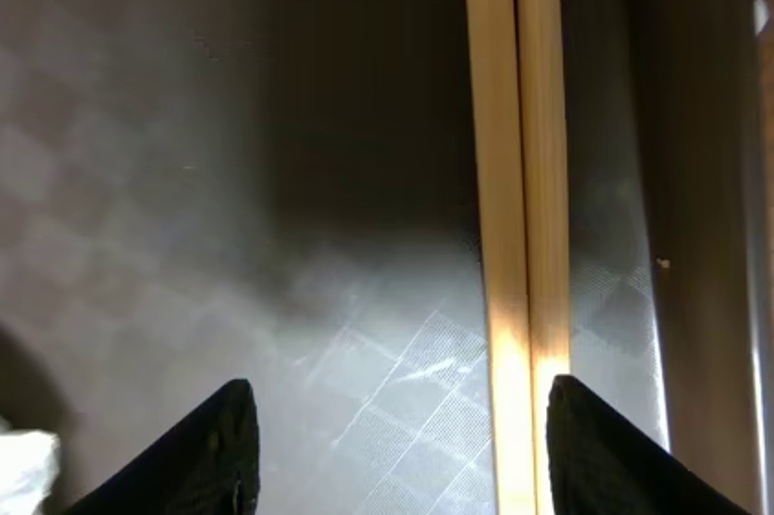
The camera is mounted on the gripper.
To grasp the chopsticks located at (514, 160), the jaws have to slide right.
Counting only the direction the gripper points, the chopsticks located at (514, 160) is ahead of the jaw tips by 24 mm.
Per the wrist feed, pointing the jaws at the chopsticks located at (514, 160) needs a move up.
